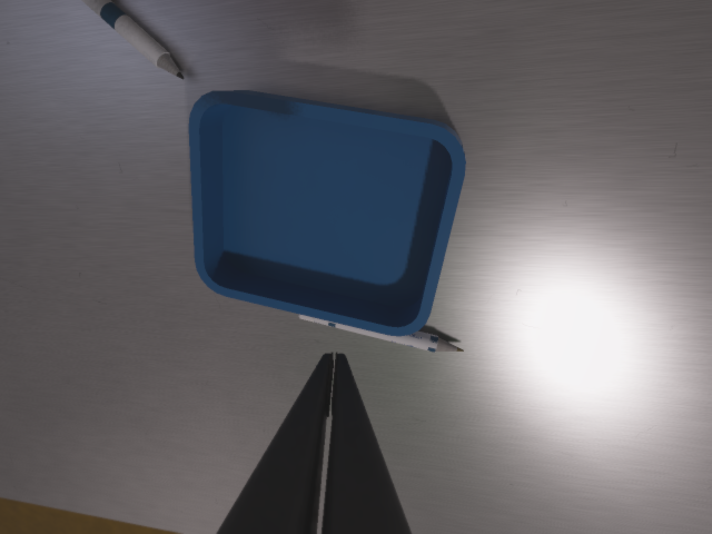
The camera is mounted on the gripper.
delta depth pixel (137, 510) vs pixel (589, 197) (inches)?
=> 9.1 in.
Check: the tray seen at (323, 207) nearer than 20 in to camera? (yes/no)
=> Yes.
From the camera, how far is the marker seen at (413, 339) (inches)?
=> 10.9 in.
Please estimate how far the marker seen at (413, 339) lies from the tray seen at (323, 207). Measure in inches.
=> 4.2 in.
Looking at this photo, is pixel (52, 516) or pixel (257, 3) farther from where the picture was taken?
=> Pixel (52, 516).
